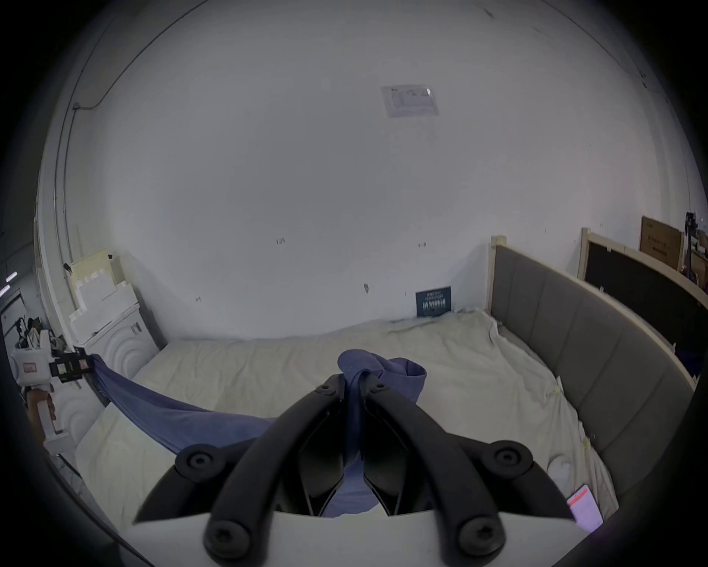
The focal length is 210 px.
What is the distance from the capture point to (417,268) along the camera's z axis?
3.013 feet

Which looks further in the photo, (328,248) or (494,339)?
(328,248)

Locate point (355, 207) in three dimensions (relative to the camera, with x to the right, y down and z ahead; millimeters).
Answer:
(5, -318, 833)

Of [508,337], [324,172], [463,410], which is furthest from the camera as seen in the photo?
[324,172]

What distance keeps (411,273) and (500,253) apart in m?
0.41

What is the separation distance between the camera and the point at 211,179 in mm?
786

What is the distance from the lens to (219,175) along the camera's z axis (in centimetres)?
78.1

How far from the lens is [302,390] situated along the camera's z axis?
0.66 m

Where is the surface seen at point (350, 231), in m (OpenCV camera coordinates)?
(-0.016, -0.222, 0.872)

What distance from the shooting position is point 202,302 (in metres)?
1.03

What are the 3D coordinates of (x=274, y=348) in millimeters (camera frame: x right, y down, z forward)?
(-383, 311, 933)

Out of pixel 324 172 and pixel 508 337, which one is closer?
pixel 508 337

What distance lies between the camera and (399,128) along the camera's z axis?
0.70 m

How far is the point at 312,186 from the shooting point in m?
0.81

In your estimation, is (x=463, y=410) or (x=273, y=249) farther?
(x=273, y=249)

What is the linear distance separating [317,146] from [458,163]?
601 millimetres

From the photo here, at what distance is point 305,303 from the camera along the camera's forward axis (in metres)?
1.00

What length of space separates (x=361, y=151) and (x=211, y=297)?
108.2 centimetres

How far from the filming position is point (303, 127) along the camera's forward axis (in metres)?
0.71

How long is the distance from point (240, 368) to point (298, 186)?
83.7 centimetres

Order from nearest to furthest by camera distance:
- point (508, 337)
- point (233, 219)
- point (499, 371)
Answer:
point (499, 371) < point (508, 337) < point (233, 219)

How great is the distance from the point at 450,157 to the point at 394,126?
27.0 cm

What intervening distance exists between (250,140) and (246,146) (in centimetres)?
3.5
